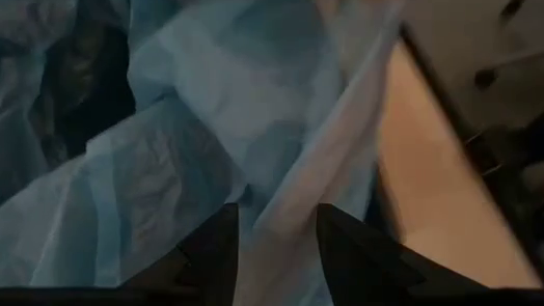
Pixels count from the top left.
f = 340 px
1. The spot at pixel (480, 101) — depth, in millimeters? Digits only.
1367
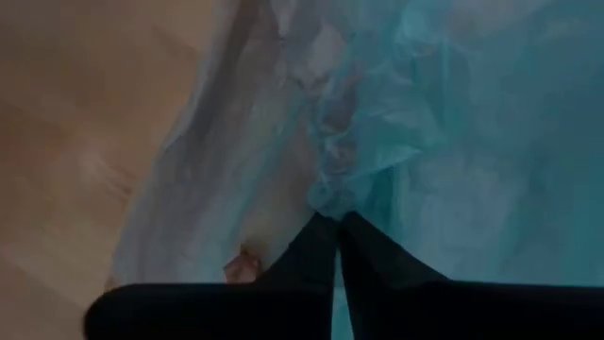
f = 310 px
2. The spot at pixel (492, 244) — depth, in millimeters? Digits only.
128
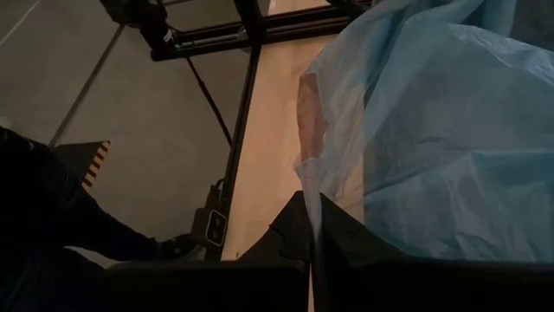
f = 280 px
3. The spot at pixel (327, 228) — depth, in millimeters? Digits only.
73
